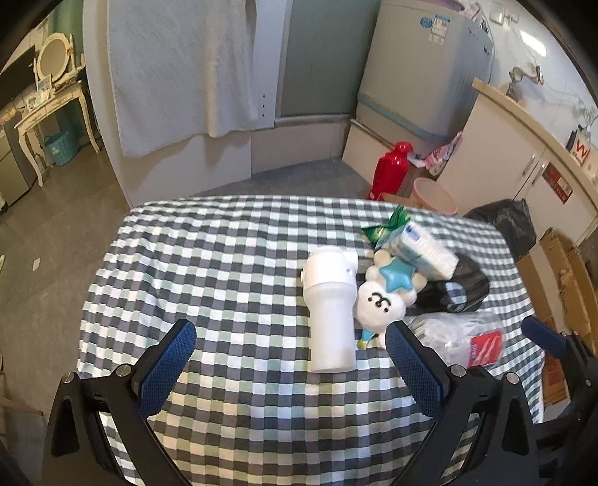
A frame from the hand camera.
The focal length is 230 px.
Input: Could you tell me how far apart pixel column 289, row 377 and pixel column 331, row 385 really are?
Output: It comes to 3.3 centimeters.
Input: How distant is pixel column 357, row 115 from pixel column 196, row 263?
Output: About 122.8 centimeters apart.
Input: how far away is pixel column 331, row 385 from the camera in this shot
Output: That's 15.4 centimeters.
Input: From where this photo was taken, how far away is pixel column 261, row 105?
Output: I'd estimate 84.4 centimeters.
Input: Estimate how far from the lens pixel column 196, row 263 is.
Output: Depth: 20.2 centimeters.
